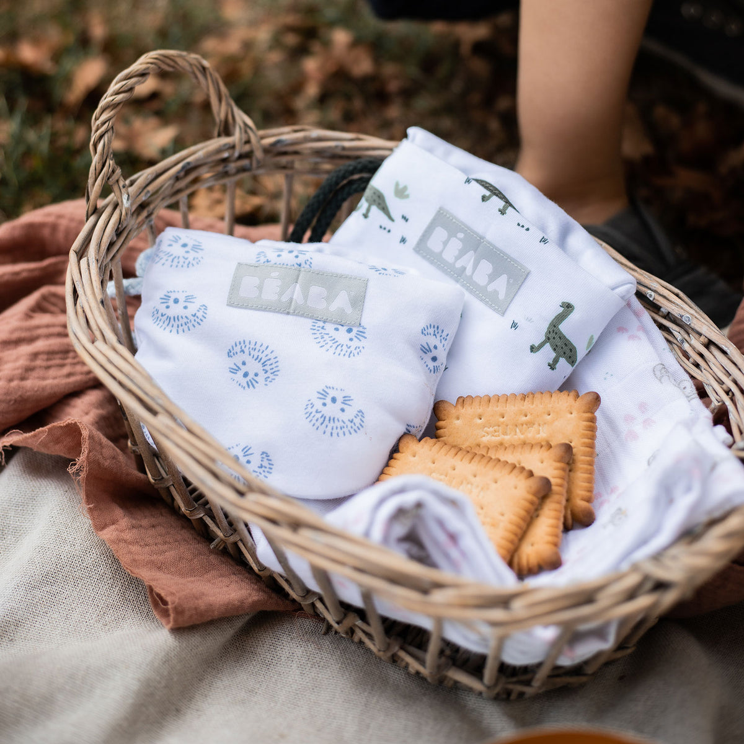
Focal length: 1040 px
Measured point to point, the biscuit with ridged edge near 479,483 and the white bib with green dinosaur print near 488,263 are 12 cm apart.
The basket handle is at a depth of 47 cm.
The white bib with blue hedgehog print near 295,354 has a depth from the camera of 48 cm.
The depth of the biscuit with ridged edge near 479,483 is 45 cm.
